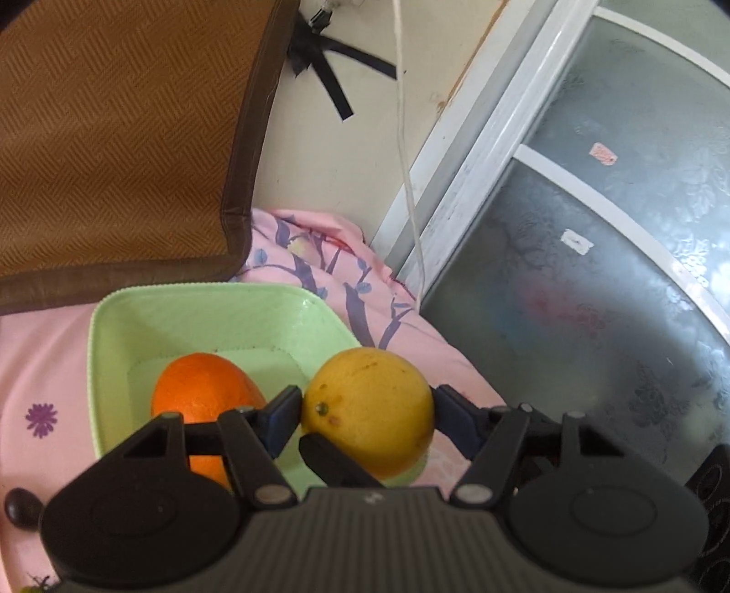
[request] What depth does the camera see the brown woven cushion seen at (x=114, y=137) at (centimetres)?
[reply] Approx. 20.2cm.
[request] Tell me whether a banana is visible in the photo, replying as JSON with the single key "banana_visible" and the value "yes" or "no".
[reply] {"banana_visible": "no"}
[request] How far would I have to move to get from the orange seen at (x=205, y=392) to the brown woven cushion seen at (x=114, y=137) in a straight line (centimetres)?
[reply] Approx. 25.2cm.
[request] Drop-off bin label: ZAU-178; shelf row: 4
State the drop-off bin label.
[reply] ZAU-178
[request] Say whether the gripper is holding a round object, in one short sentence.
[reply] Yes, the gripper is holding a round, yellowish fruit.
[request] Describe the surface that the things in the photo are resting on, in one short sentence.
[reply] They are resting on a pink cloth with a printed floral pattern.
